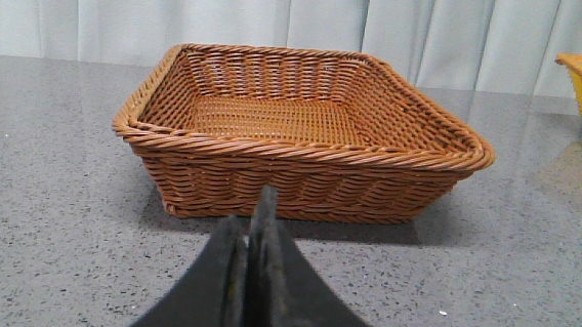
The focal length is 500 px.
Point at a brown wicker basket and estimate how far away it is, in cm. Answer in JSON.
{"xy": [305, 186], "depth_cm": 31.6}
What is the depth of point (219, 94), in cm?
60.4
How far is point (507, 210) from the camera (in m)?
0.391
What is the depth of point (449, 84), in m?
0.805
